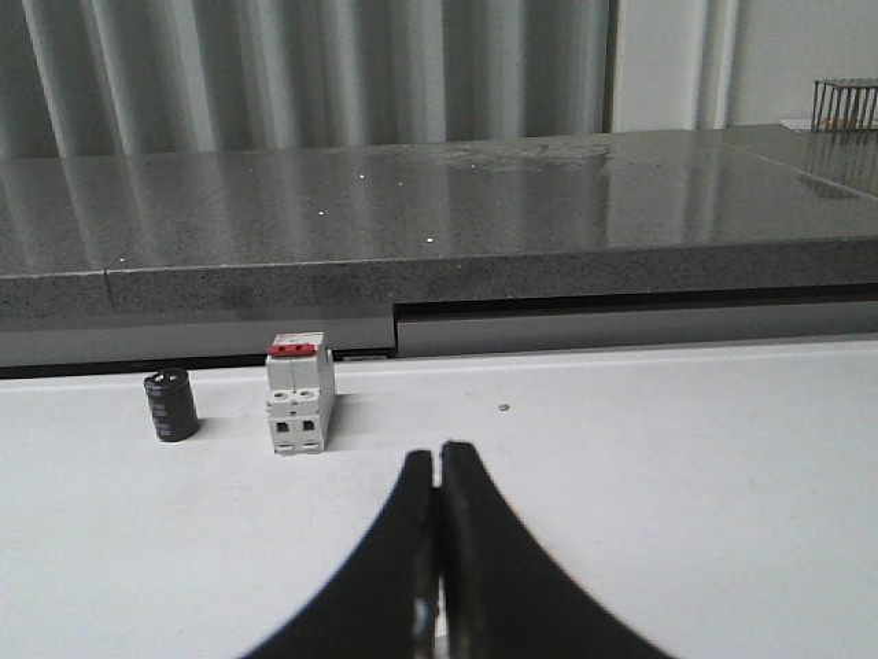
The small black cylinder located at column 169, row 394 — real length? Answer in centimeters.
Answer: About 5.2 cm, I think.
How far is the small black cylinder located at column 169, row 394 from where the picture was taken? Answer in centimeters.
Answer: Its depth is about 47.6 cm.
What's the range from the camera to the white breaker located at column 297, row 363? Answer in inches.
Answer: The depth is 17.9 in.
